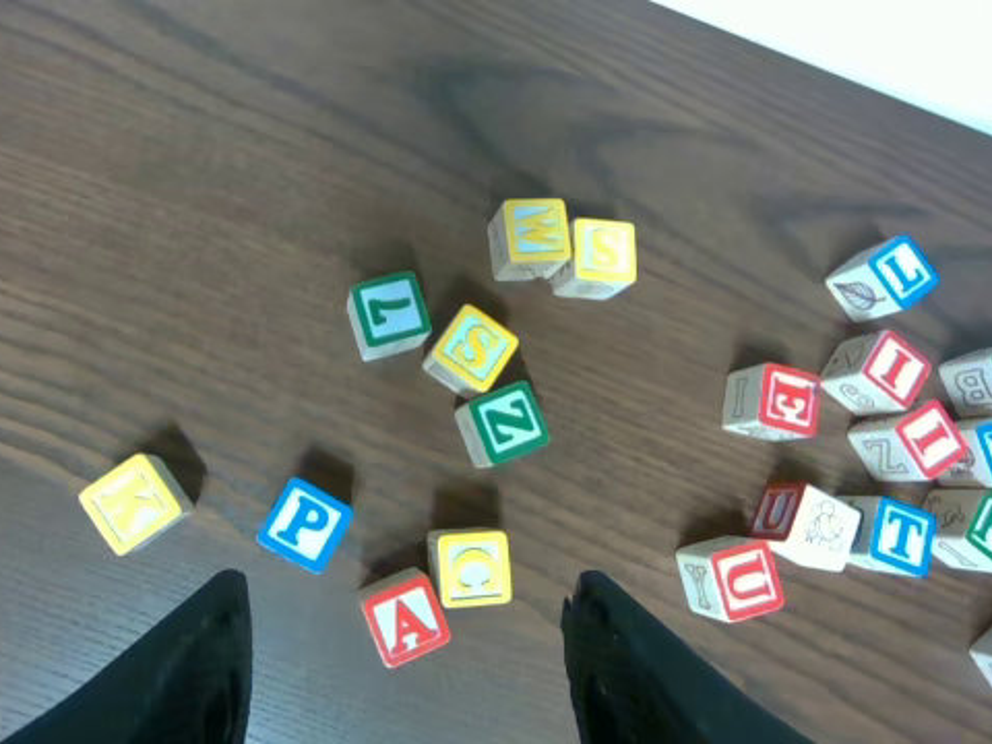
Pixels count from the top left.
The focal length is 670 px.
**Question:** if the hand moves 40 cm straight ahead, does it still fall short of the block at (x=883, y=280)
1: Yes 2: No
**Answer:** 2: No

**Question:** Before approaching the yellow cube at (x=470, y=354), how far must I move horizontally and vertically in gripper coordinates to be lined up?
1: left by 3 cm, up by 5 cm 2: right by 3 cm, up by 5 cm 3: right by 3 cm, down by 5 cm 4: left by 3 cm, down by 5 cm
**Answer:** 3: right by 3 cm, down by 5 cm

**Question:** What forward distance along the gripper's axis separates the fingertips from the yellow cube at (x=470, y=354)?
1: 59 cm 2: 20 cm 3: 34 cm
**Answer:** 2: 20 cm

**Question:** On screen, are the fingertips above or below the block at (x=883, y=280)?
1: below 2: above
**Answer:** 1: below

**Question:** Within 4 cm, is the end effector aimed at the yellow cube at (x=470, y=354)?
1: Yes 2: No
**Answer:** 2: No

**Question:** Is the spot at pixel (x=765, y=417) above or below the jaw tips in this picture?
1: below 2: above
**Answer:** 2: above

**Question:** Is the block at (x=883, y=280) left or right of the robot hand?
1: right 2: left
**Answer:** 1: right

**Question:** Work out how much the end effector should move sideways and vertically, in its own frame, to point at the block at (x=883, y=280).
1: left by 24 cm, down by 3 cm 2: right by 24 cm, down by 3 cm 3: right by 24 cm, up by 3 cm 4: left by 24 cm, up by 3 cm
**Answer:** 2: right by 24 cm, down by 3 cm

